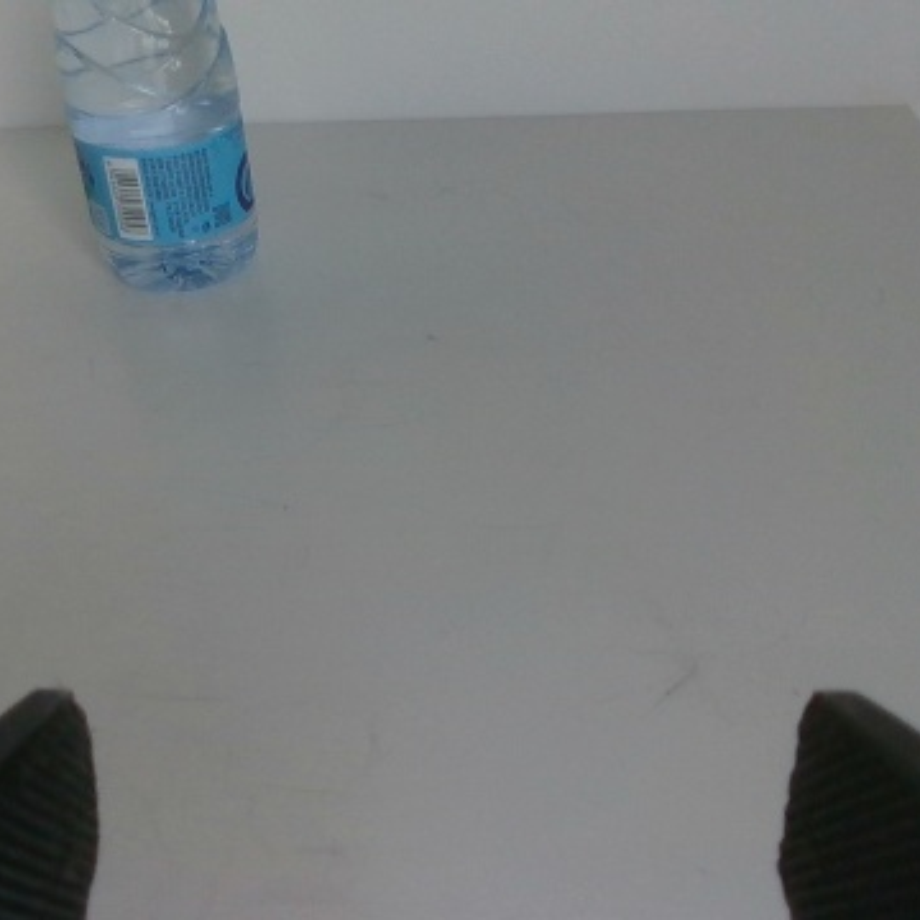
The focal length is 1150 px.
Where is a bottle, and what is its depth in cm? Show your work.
Location: (141, 49)
Edges: (77, 152), (241, 125)
Apparent size = sqrt((241 - 77)^2 + (152 - 125)^2) = 166 px
Physical size ≈ 6.2 cm
Depth = focal length * physical size / apparent size = 1150 * 6.2 / 166 = 43.0 cm
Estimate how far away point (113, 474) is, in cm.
37.6
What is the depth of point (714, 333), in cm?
42.7
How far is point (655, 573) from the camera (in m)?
0.33
